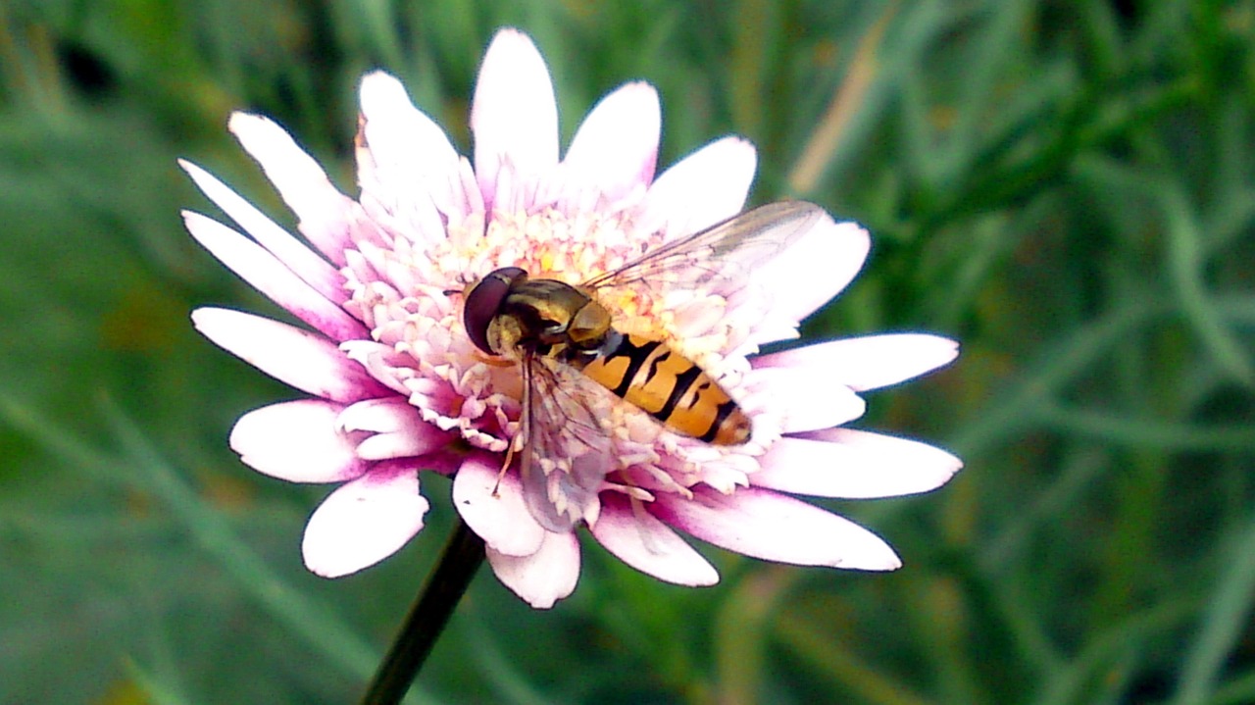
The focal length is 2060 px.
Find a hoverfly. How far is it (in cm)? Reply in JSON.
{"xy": [613, 354], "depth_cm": 6.9}
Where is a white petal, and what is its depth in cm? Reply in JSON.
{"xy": [776, 529], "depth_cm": 6.4}
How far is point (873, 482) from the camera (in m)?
0.067
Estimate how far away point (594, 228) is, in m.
0.076
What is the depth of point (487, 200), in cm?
7.5
